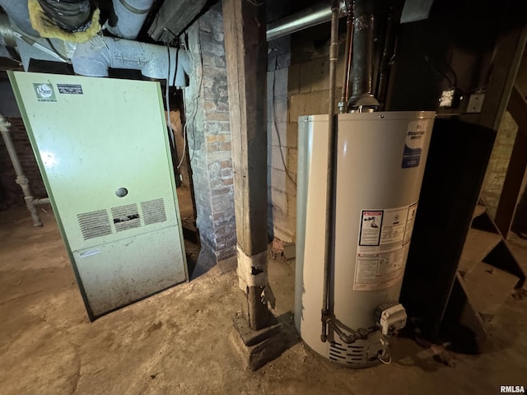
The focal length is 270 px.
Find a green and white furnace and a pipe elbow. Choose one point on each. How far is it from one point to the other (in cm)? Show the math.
Green and white furnace: at (108, 183), depth ≈ 152.1 cm
Pipe elbow: at (91, 58), depth ≈ 162.2 cm
Gap across the image ≈ 77.3 cm
Depth gap = 162.2 − 152.1 = 10.1 cm
Straight-line distance = √(gap across the image² + depth gap²) = √(77.3² + 10.1²) = 78.0 cm
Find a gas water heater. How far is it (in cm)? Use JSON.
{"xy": [356, 228], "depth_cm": 110.8}
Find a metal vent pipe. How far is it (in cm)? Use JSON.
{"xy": [131, 59], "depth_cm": 177.5}
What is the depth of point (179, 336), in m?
1.53
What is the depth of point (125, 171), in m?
1.55
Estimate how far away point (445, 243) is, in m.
1.33
